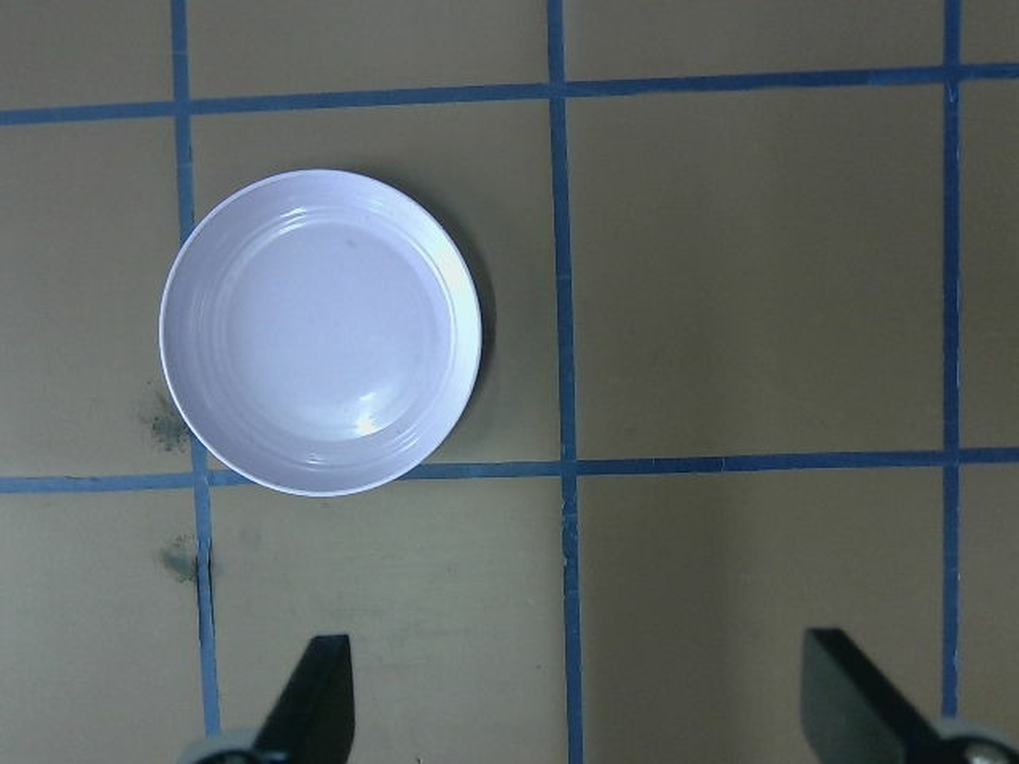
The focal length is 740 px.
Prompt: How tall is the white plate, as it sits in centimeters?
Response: It's 2.4 cm tall.

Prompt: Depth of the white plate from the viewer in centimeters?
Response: 47.6 cm or so.

